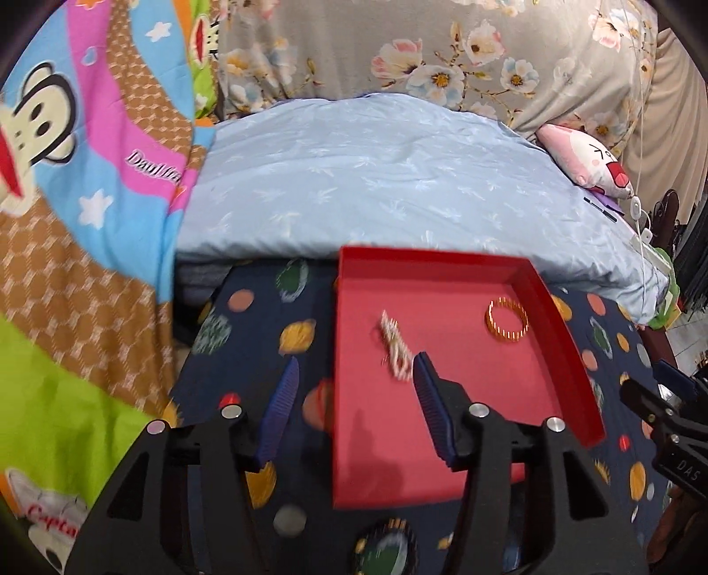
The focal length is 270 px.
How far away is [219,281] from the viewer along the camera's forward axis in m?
0.39

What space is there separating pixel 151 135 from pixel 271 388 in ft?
1.70

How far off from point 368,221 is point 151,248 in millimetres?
283

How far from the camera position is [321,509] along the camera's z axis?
0.504 ft

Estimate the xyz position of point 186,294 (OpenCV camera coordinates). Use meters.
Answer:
(-0.300, 0.011, 0.423)

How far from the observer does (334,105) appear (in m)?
0.78

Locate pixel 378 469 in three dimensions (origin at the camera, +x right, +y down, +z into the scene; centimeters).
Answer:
(1.9, 14.3, 17.9)

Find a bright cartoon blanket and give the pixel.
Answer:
[79,199]

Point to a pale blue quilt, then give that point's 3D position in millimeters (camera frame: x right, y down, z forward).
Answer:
(376,190), at (33, -148, 395)

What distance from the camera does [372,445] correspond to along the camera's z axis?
0.633ft

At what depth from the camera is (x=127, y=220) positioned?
263 millimetres

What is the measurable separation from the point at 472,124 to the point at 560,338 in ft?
2.91

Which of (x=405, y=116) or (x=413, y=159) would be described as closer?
(x=413, y=159)

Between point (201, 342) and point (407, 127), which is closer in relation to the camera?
point (201, 342)

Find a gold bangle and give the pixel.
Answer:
[507,320]

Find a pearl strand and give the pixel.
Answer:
(394, 345)

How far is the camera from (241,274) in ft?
1.06

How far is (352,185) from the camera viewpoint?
404 millimetres

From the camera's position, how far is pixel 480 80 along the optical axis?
71.2 cm

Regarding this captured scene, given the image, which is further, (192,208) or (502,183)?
(502,183)

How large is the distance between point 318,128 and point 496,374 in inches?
26.80

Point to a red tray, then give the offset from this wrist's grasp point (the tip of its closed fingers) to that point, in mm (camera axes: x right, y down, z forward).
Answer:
(571, 350), offset (224, 29, 80)
